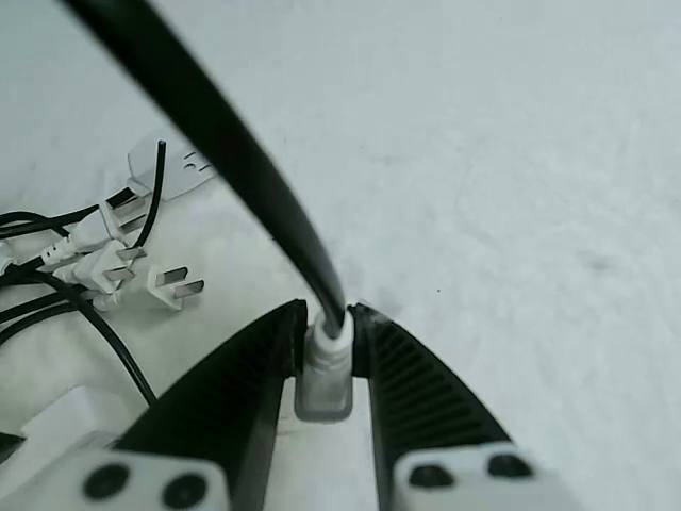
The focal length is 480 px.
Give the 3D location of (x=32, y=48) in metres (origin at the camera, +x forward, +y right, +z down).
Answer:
(0.333, -0.208, -0.139)

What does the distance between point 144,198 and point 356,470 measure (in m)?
0.170

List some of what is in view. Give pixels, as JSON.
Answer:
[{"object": "black cable", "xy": [229, 149]}]

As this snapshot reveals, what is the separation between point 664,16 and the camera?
0.241 meters

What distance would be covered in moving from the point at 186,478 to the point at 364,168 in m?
0.184

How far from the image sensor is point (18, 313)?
23.5 centimetres

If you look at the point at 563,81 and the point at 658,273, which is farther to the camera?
the point at 563,81

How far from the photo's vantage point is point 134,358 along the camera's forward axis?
217 mm

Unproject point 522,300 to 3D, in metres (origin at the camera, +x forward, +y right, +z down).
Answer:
(0.196, 0.076, 0.020)

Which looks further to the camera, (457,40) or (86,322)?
(457,40)

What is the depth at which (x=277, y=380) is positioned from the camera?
10.9 centimetres

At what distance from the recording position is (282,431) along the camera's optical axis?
19.2 cm

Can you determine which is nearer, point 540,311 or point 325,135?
point 540,311

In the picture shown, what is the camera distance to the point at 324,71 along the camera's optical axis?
26.9 cm

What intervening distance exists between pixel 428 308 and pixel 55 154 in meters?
0.231

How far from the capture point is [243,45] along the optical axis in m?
0.291

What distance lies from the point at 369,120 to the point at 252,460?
7.76 inches

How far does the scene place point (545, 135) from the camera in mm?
226
